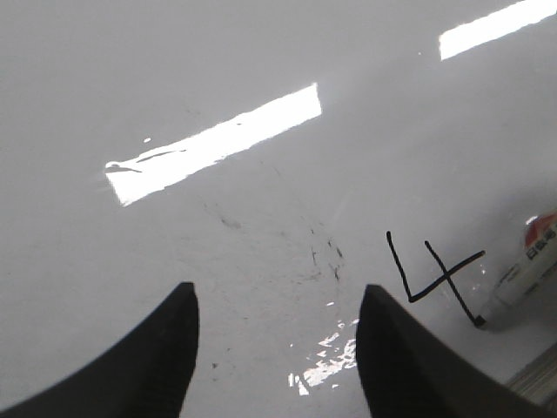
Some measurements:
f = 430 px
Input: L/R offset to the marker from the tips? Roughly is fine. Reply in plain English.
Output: From here, 131 mm to the right.
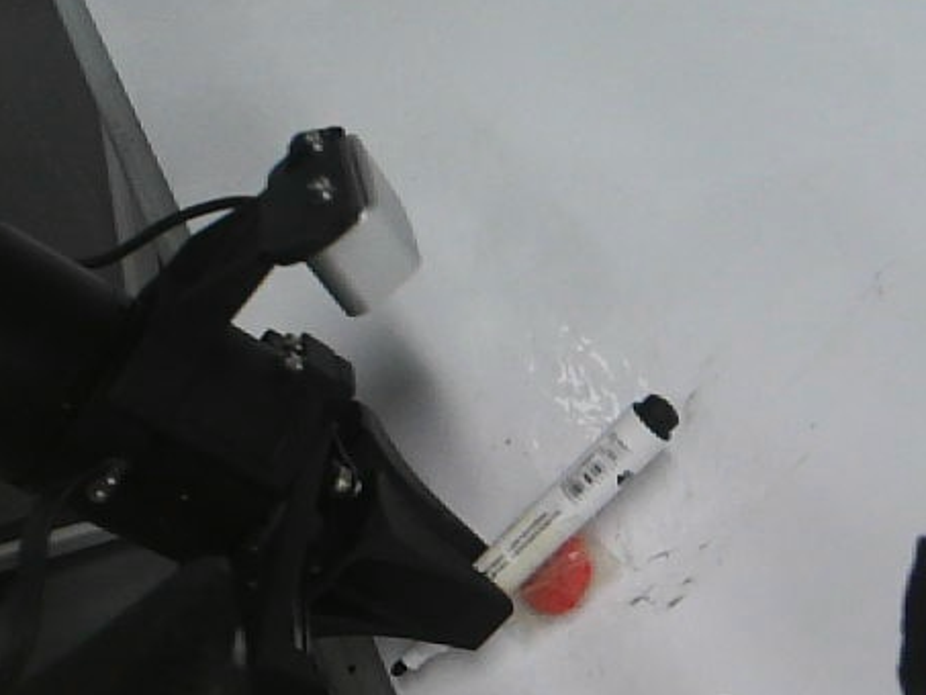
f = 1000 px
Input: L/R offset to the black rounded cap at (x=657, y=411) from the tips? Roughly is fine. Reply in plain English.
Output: From here, 29 mm to the right.
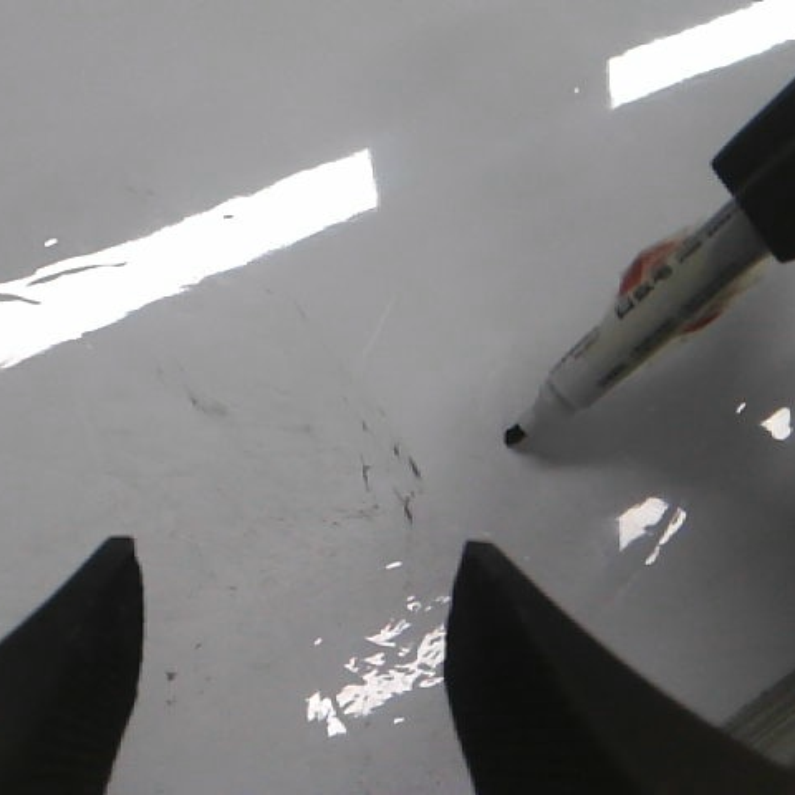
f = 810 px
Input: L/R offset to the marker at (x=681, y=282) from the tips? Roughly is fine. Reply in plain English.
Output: From here, 99 mm to the right.
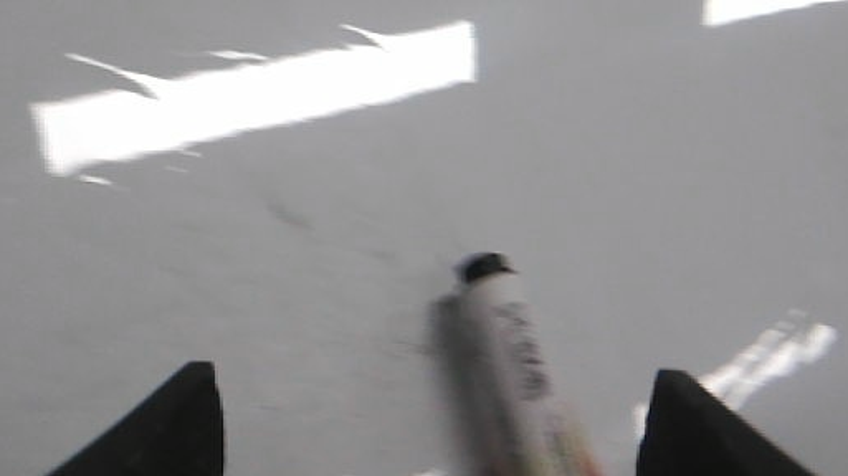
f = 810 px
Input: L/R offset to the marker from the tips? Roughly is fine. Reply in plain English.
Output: From here, 31 mm to the right.
